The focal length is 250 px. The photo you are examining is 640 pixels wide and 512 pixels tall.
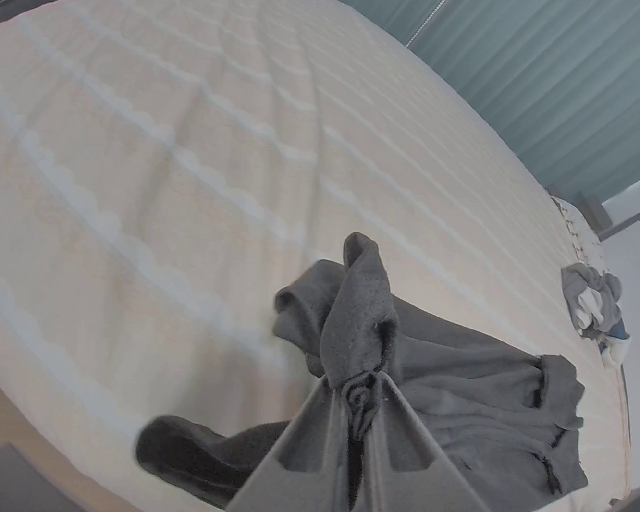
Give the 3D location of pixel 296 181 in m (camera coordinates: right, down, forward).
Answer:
(-0.021, -0.063, 0.208)

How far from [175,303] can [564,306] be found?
734mm

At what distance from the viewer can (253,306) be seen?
0.151m

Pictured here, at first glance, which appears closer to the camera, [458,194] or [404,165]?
[404,165]

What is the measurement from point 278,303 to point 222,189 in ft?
0.305

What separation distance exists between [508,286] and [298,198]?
336 mm

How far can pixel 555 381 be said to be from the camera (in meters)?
0.227

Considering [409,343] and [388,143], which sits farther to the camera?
[388,143]

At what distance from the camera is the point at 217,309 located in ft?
0.464

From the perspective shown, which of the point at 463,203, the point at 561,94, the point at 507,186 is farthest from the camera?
the point at 561,94

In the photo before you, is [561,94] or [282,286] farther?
[561,94]

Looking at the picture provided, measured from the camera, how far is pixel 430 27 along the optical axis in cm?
96.5

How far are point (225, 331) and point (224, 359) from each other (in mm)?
16

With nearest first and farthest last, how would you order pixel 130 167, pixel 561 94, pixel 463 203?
pixel 130 167, pixel 463 203, pixel 561 94

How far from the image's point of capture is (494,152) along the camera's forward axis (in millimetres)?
672

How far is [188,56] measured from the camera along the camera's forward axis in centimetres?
21.5

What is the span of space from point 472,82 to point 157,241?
65.49 inches

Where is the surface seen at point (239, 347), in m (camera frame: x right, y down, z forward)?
(-0.047, 0.052, 0.138)

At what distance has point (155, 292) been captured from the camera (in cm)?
12.9

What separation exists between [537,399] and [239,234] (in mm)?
392

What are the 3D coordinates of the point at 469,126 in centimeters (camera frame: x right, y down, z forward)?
(47.2, -42.3, 65.4)

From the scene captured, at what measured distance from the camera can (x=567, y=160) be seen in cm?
105.6

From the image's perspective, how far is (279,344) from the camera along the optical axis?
148 mm
